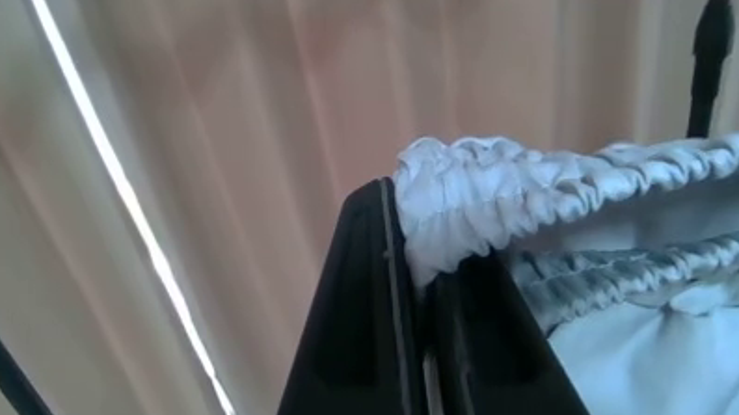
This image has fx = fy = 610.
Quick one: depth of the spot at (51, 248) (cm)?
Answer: 82.2 cm
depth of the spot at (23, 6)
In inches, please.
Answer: 26.2 in
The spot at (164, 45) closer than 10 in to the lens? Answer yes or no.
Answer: no
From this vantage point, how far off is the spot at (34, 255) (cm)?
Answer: 81.9 cm
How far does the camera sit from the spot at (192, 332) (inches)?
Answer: 38.2 in
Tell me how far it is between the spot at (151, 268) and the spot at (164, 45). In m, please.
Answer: 0.339 m
